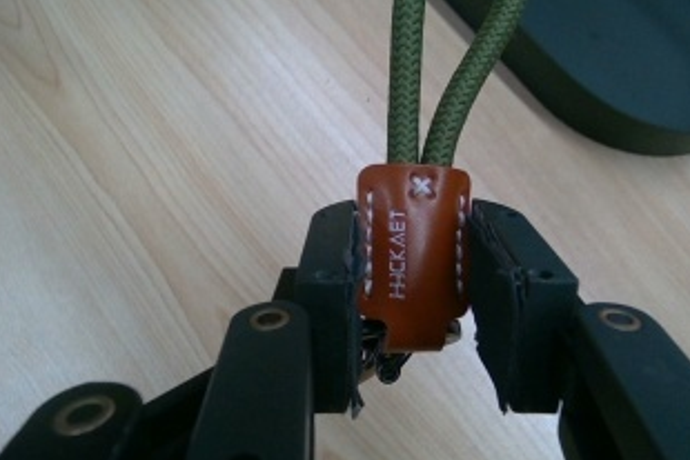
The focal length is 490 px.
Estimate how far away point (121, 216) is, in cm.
21.9
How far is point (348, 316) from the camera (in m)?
0.08
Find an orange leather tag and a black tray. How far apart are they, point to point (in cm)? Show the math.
Orange leather tag: pixel (410, 196), depth ≈ 9.7 cm
Black tray: pixel (673, 41), depth ≈ 25.6 cm
Difference in the image plane ≈ 17.6 cm
Depth difference = 25.6 − 9.7 = 15.9 cm
Straight-line distance = √(difference in the image plane² + depth difference²) = √(17.6² + 15.9²) = 23.7 cm
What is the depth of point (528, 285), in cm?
7.5
